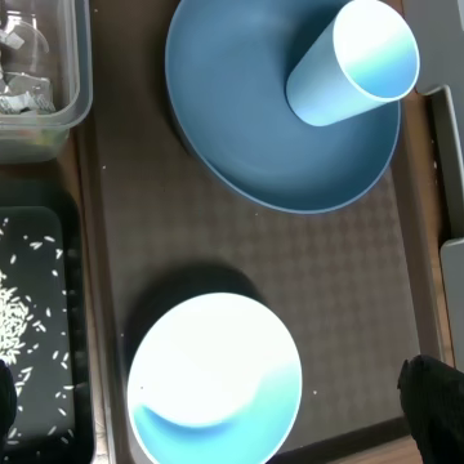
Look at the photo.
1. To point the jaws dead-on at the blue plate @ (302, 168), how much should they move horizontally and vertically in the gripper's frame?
In gripper coordinates, pointing the fingers straight at the blue plate @ (302, 168) calls for a shift of 84 mm right and 36 mm down.
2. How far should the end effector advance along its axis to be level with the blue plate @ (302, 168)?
277 mm from the fingertips.
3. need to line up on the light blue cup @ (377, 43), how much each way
Move the gripper 134 mm right and 62 mm up.
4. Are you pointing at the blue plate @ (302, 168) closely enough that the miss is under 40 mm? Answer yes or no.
no
